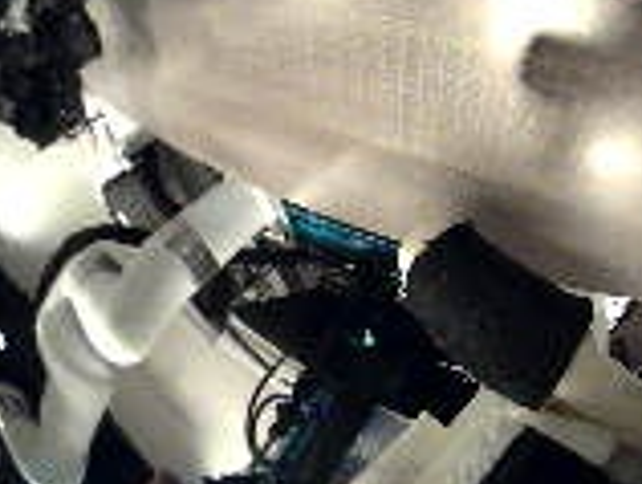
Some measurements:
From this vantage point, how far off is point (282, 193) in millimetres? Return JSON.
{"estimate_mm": 270}

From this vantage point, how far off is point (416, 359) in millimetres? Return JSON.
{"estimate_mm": 398}

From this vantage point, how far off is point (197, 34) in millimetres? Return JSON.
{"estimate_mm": 203}

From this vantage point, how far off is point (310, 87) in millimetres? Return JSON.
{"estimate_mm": 164}

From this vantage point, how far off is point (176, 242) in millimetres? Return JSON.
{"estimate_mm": 415}

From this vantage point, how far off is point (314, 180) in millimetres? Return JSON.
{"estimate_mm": 226}

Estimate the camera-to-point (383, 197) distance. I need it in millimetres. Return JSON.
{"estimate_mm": 191}

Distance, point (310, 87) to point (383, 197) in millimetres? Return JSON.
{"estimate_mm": 80}

